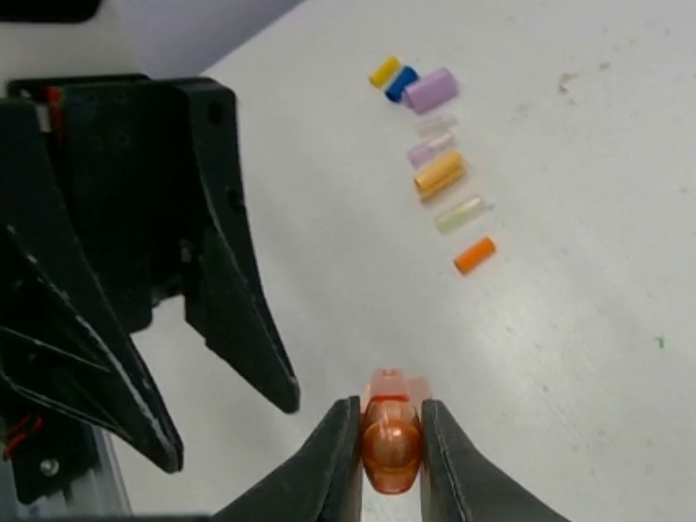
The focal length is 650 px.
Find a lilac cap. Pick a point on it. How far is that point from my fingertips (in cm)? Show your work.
Where the fingertips would meet: at (390, 385), depth: about 14.9 cm
Lilac cap: at (439, 85), depth: about 53.9 cm
Forward = object depth - fingertip depth = 53.9 - 14.9 = 39.0 cm
Right of the fingertips: about 3.8 cm
Down from the fingertips: about -20.4 cm
Distance = sqrt(forward^2 + right^2 + down^2) = sqrt(39.0^2 + 3.8^2 + (-20.4)^2) = 44.2 cm
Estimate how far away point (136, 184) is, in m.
0.234
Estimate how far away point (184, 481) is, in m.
0.470
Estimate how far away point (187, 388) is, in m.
0.506
